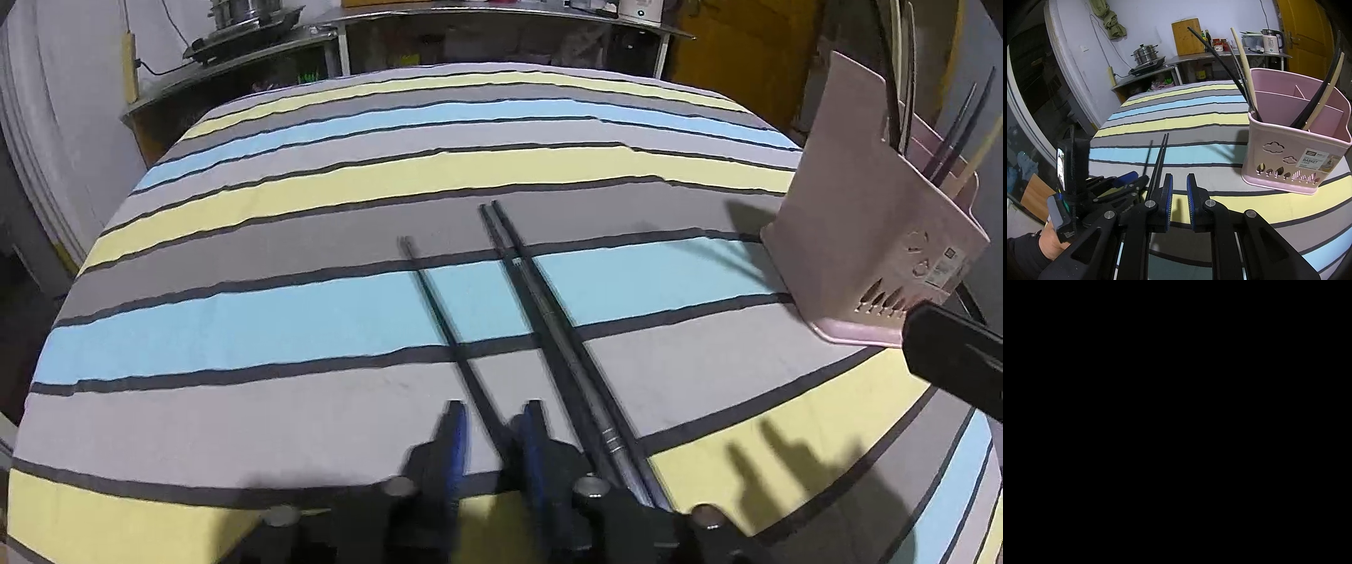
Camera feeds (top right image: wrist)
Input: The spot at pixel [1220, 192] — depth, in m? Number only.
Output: 0.178
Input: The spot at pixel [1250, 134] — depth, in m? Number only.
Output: 0.129
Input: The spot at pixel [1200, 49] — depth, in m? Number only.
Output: 1.140
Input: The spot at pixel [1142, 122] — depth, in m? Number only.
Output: 0.387
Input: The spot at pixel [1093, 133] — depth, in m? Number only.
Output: 1.802
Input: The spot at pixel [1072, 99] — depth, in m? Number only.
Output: 1.385
